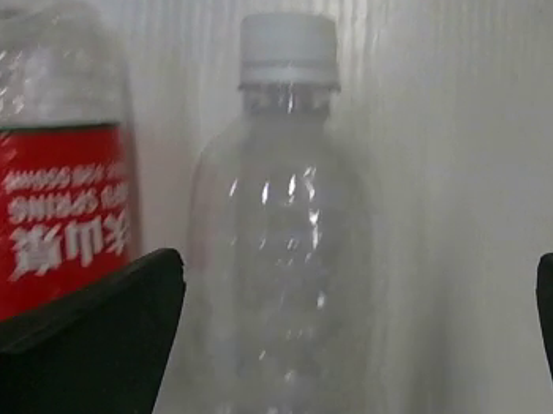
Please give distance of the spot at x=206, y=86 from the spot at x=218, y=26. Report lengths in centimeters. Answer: Close to 2.2 centimeters.
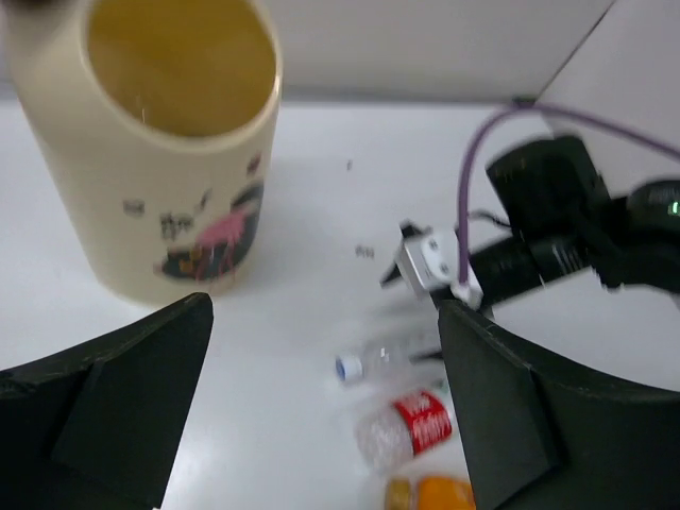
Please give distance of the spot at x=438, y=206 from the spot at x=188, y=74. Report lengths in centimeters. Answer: Close to 46.1 centimeters.
